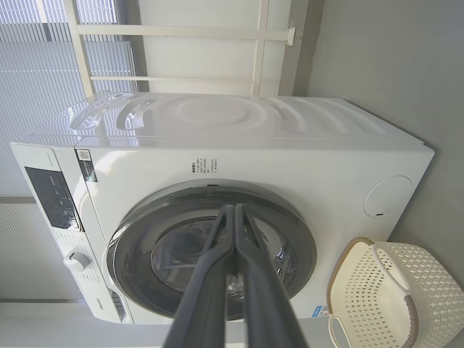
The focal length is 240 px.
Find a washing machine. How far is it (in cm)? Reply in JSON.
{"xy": [138, 162], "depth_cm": 40.4}
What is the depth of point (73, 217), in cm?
47.3
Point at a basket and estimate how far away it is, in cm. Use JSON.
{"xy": [376, 301], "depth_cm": 58.9}
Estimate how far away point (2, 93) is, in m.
1.077
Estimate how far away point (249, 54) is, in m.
1.067
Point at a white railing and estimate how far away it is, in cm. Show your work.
Location: (258, 34)
Opposite edges: (74, 48), (264, 48)
Apparent span = 264 - 74 = 190 px
Actual span ≈ 75.6 cm
Distance from the camera = focal length · actual span / apparent span = 240 · 75.6 / 190 = 95.5 cm
